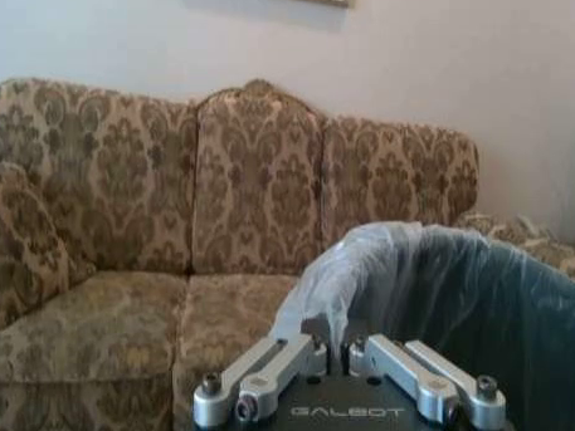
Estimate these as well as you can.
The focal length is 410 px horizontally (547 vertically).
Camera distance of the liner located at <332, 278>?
about 24.8 centimetres
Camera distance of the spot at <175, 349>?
about 118.0 centimetres
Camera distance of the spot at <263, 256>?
about 170.9 centimetres
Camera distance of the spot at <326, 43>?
about 201.4 centimetres
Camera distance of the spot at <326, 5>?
about 199.4 centimetres
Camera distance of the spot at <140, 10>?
about 185.9 centimetres
